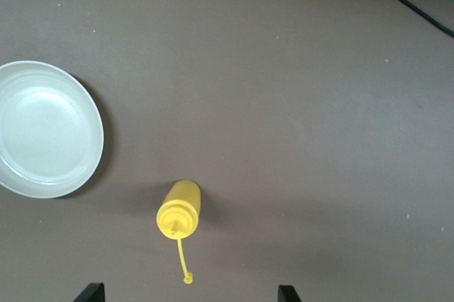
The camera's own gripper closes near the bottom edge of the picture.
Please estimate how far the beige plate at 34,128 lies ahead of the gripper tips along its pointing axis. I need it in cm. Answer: Approximately 30.0 cm.
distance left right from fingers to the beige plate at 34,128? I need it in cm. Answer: Left: 25.9 cm.
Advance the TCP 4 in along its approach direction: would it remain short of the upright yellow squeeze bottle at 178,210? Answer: Yes.
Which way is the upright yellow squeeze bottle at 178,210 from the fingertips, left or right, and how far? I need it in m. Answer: Left: 0.027 m.
